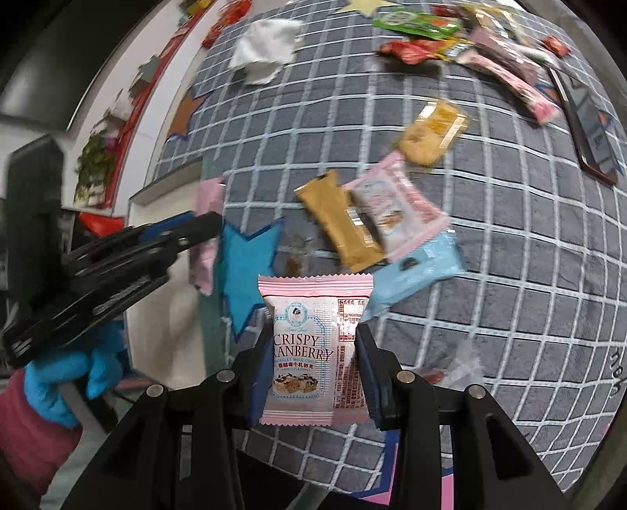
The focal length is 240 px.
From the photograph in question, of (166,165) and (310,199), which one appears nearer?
(310,199)

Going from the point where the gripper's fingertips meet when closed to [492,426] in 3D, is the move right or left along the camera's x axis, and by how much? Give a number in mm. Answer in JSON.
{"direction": "right", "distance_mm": 51}

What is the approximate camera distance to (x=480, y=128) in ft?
0.600

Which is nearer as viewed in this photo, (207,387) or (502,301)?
(207,387)

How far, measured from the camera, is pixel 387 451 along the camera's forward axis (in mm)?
201

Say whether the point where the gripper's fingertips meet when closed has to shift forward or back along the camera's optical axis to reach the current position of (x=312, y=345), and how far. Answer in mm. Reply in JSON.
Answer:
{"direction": "back", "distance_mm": 26}

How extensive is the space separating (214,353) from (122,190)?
1447 mm

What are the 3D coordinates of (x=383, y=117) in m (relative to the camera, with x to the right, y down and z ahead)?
(0.074, -0.165, 0.223)

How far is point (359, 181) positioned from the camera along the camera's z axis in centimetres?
23.0

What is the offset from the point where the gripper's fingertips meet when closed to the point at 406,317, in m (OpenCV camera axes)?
(0.082, 0.010, 0.080)

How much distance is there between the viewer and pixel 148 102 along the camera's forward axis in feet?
3.466

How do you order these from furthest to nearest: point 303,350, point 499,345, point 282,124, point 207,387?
point 282,124, point 499,345, point 303,350, point 207,387

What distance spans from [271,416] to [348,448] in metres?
0.189

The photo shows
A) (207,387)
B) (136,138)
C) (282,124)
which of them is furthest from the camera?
(136,138)

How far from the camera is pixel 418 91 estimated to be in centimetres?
20.8

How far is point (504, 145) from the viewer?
17.3 cm

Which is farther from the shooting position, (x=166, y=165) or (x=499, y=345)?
(x=166, y=165)

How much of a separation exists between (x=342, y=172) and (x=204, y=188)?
0.138 meters

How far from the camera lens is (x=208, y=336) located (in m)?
0.257

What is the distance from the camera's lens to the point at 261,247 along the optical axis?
268mm

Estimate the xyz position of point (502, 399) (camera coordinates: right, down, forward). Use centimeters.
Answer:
(19.0, 13.4, 16.3)

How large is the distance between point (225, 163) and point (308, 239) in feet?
0.571

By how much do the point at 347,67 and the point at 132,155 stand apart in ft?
5.011

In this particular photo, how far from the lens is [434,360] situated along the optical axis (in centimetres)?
19.6

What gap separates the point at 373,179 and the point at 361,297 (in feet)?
0.515

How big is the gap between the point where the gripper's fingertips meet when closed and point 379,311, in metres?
0.106

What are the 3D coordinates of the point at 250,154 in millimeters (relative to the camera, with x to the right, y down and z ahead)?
(-85, -147, 284)
